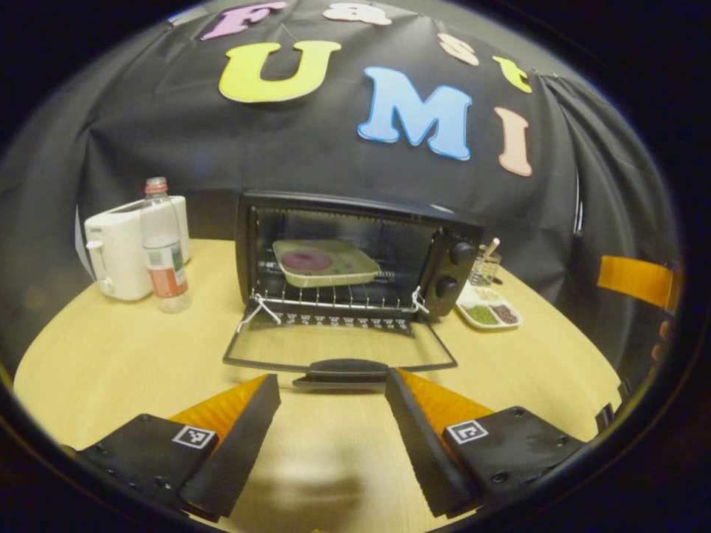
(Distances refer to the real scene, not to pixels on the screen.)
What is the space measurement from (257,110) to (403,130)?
408mm

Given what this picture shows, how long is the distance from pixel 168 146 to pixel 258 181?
328mm

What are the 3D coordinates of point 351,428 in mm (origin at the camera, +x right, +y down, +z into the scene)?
(3, 192, 195)

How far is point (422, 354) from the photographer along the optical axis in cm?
31.9

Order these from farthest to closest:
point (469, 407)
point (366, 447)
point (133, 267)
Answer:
1. point (133, 267)
2. point (366, 447)
3. point (469, 407)

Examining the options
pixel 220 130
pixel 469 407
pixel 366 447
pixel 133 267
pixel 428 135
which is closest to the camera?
pixel 469 407

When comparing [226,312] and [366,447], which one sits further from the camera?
[226,312]

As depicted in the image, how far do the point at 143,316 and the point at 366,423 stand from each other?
1.345ft

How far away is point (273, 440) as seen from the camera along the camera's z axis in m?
0.16

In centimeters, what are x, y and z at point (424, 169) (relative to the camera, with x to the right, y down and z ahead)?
(20.9, -31.7, 62.2)

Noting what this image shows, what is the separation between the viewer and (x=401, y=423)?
99 millimetres

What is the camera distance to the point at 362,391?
0.25 meters

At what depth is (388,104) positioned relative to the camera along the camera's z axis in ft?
1.72

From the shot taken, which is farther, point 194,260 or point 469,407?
point 194,260

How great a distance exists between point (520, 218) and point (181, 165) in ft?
3.80

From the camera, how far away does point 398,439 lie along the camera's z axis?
0.18m

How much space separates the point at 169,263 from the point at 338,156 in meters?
0.51

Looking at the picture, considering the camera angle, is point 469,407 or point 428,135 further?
point 428,135

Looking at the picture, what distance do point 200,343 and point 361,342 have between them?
241 mm

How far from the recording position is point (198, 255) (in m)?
0.52

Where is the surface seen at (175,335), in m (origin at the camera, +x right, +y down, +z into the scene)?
(-0.277, 0.123, 0.276)

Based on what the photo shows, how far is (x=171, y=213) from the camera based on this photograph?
0.876ft

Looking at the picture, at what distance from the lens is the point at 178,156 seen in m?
0.47
